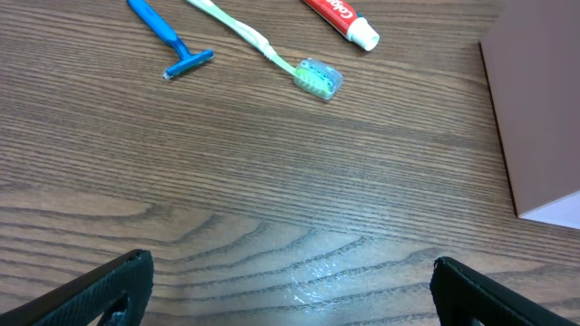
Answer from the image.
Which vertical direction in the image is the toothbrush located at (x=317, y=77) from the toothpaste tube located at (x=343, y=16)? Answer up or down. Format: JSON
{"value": "down"}
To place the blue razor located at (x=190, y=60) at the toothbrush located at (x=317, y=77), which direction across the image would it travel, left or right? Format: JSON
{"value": "right"}
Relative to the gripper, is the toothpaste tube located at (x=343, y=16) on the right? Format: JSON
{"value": true}
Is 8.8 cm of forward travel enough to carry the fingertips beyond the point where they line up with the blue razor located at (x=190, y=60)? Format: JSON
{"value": false}
